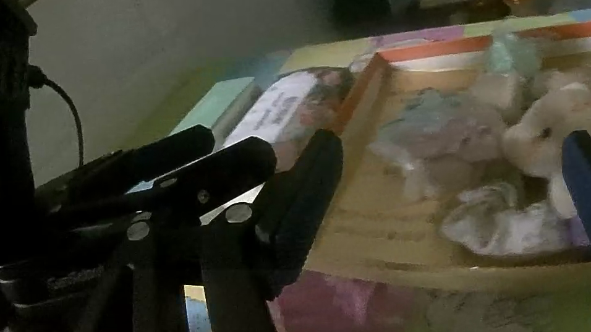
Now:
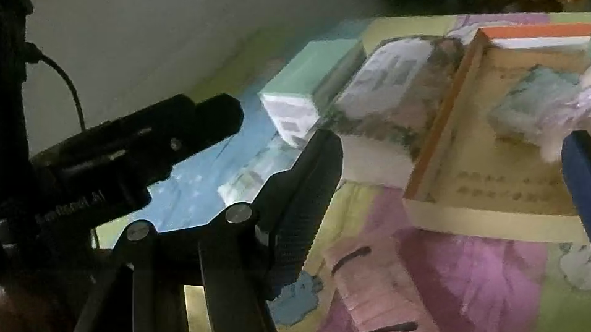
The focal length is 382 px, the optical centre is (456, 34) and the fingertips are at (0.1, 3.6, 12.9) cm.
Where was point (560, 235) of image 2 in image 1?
[431, 279]
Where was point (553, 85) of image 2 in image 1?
[434, 111]
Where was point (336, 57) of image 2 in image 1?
[231, 98]
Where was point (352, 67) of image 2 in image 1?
[244, 107]
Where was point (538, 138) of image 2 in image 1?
[413, 173]
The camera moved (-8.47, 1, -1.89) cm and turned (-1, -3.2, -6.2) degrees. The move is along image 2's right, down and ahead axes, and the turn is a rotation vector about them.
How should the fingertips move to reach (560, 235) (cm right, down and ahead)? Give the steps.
Match in image 1: (431, 279)
Lens distortion: too large to triangulate
Estimated depth ~ 19.7 cm
Right of the camera ~ 6.2 cm
Down from the camera ~ 11.9 cm
Offset = (right, down, depth) - fingertips = (6.2, 11.9, 19.7) - (0.1, 3.6, 12.9) = (6.1, 8.3, 6.8) cm
Between the fingers? no
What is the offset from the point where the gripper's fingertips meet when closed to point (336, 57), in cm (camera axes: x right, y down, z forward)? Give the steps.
Match in image 1: (231, 98)
Lens distortion: too large to triangulate
Estimated depth ~ 33.1 cm
Right of the camera ~ -10.7 cm
Down from the camera ~ 2.1 cm
Offset = (right, down, depth) - fingertips = (-10.7, 2.1, 33.1) - (0.1, 3.6, 12.9) = (-10.8, -1.5, 20.2) cm
Between the fingers? no
